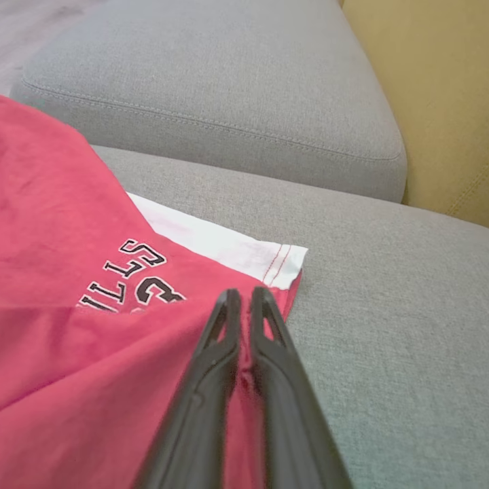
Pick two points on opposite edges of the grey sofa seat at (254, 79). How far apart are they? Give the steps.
Physical span ≈ 49.1 cm
Endpoints: (53, 41), (388, 105)
Apparent span = √((388 − 53)² + (105 − 41)²) = 341 px
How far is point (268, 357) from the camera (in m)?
0.08
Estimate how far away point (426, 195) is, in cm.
46.5
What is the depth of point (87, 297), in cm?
15.1
